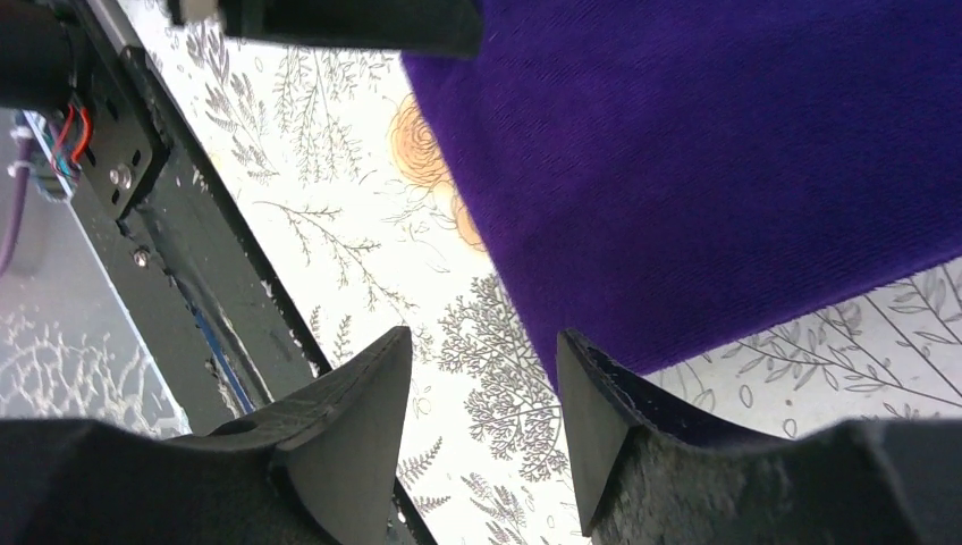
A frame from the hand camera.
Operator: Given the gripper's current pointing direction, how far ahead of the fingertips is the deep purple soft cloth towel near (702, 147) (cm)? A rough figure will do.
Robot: 4cm.
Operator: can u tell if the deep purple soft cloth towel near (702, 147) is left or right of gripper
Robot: Right.
